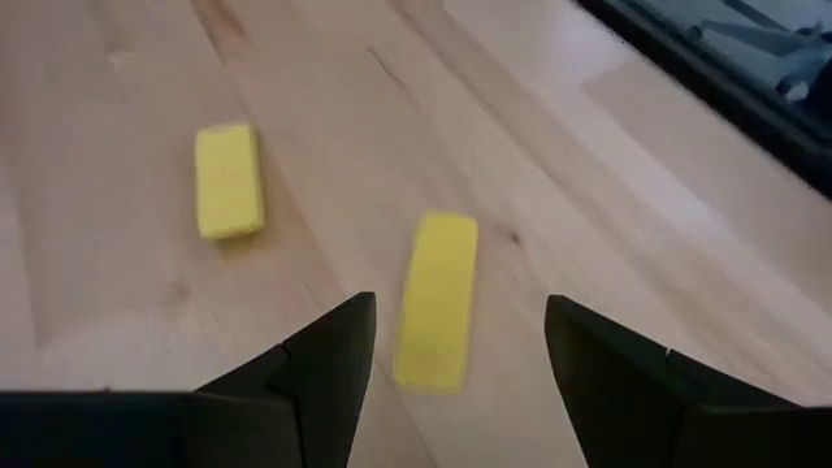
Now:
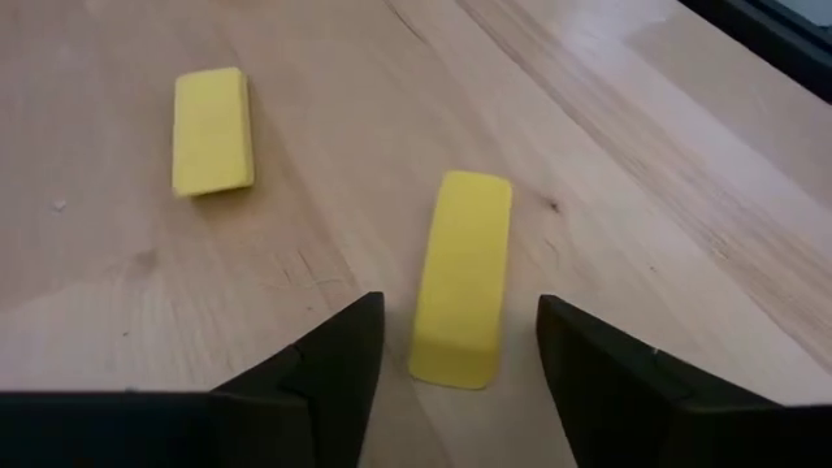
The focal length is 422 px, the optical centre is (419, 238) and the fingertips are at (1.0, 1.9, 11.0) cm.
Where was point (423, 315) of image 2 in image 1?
[404, 330]
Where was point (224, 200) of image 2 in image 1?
[240, 242]
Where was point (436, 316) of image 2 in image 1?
[415, 331]
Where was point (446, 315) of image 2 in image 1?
[424, 330]
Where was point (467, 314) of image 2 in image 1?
[439, 332]
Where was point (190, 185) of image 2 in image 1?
[212, 226]
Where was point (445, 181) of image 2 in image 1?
[423, 220]
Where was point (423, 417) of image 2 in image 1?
[406, 417]
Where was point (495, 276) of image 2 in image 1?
[464, 297]
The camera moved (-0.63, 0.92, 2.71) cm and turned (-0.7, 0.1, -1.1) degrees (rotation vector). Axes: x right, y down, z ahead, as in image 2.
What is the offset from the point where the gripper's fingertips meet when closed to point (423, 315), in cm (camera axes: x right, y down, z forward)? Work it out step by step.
Match in image 1: (404, 330)
Lens distortion: small
Corrected for the turn = (404, 330) rotated by (0.7, -0.1, 1.1) degrees = (402, 324)
Shift in x = 402 - 423 = -21 px
Pixels from centre = 402 - 419 = -17 px
Depth = (focal length * move right - pixels from centre * move ahead) / shift = (422 * (-0.63) - (-17) * 2.71) / (-21) = (-265.86 - (-46.07)) / (-21) = -219.79 / (-21) = 10.5 cm
Right of the camera = (x - centre x) * depth / focal length = (423 - 419) * 10.5 / 422 = 0.1 cm
Down from the camera = (y - centre y) * depth / focal length = (315 - 238) * 10.5 / 422 = 1.9 cm
Offset = (right, down, depth) - fingertips = (0.1, 1.9, 10.5) - (1.0, 1.9, 11.0) = (-0.9, 0.0, -0.5) cm
Would closing now pinch that exact spot? yes
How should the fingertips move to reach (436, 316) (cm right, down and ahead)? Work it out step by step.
Match in image 1: (415, 331)
Lens distortion: small
Corrected for the turn = (415, 331) rotated by (0.7, -0.1, 1.1) degrees = (413, 326)
Shift in x = 413 - 436 = -23 px
Pixels from centre = 413 - 419 = -6 px
Depth = (focal length * move right - pixels from centre * move ahead) / shift = (422 * (-0.63) - (-6) * 2.71) / (-23) = (-265.86 - (-16.26)) / (-23) = -249.6 / (-23) = 10.9 cm
Right of the camera = (x - centre x) * depth / focal length = (436 - 419) * 10.9 / 422 = 0.4 cm
Down from the camera = (y - centre y) * depth / focal length = (316 - 238) * 10.9 / 422 = 2.0 cm
Offset = (right, down, depth) - fingertips = (0.4, 2.0, 10.9) - (1.0, 1.9, 11.0) = (-0.6, 0.1, -0.1) cm
Would closing now pinch that exact spot? yes
